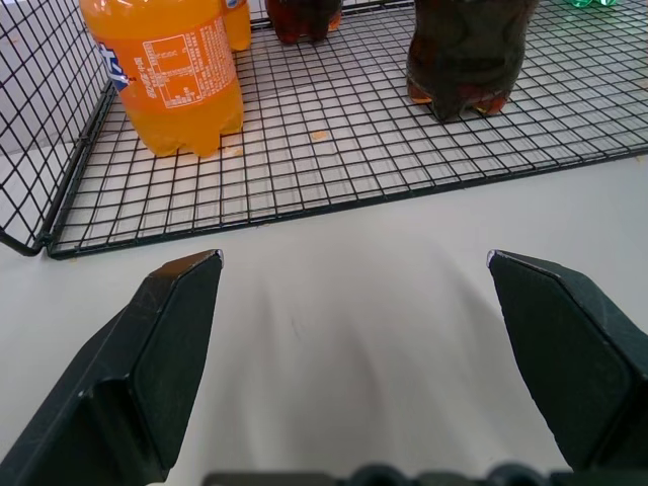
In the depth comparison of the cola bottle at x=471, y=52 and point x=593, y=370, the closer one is point x=593, y=370.
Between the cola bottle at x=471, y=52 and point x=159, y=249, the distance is 0.187 m.
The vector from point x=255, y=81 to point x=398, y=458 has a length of 0.265 m.
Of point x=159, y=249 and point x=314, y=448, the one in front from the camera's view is point x=314, y=448.
